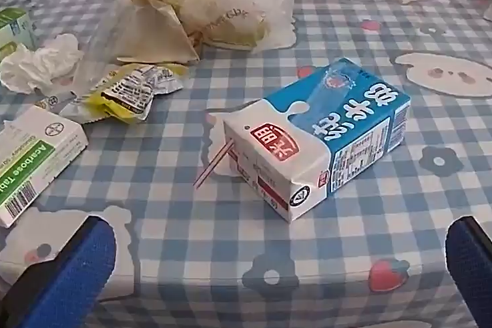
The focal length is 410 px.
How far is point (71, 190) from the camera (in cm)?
25.3
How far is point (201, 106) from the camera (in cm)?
32.4
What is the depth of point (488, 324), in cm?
7.5
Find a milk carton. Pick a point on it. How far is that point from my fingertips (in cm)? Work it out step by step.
Where the fingertips would meet: pixel (288, 221), depth ≈ 12.9 cm
Milk carton: pixel (306, 139), depth ≈ 23.8 cm
Forward = object depth - fingertip depth = 23.8 - 12.9 = 10.9 cm
Right of the fingertips ≈ 1.1 cm
Down from the fingertips ≈ -1.8 cm
Total distance = √(forward² + right² + down²) = √(10.9² + 1.1² + (-1.8)²) = 11.1 cm
